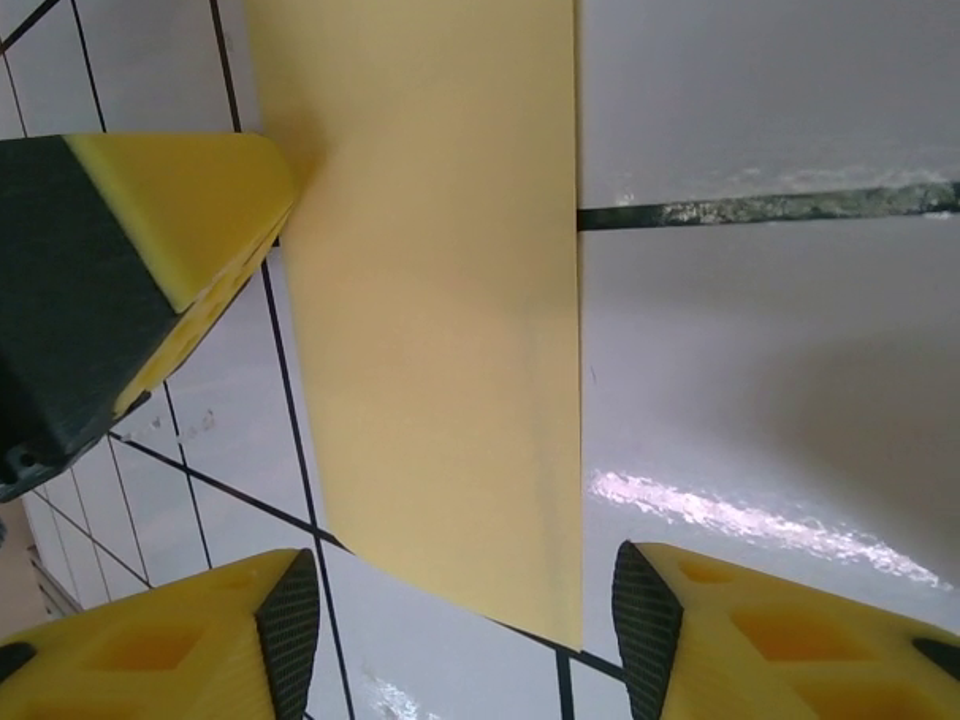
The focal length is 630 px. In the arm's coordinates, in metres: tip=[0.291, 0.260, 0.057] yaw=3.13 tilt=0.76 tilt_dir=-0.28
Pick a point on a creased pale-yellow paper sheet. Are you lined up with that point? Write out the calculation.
Creased pale-yellow paper sheet: pixel (415, 78)
Spot straight below the gripper: (619, 468)
Error right in the image ≈ -0.050 m
Error up in the image ≈ 0.077 m
Image right, in the arm's axes = (cos(yaw), sin(yaw)) = (cos(3.13), sin(3.13)) = (-1.000, 0.012)
Image up, in the arm's axes = (-sin(yaw), cos(yaw)) = (-0.012, -1.000)
Move = error right × image right + error up × image up = -0.050 × (-1.000, 0.012) + 0.077 × (-0.012, -1.000) = (0.049, -0.078) m
Target = tip + move = (0.291, 0.260) + (0.049, -0.078) = (0.340, 0.182) m
Length of the move = √(0.049² + (-0.078)²) = 0.092 m
Lined up (within 0.02 m)? 0.092 ≥ 0.02, so no
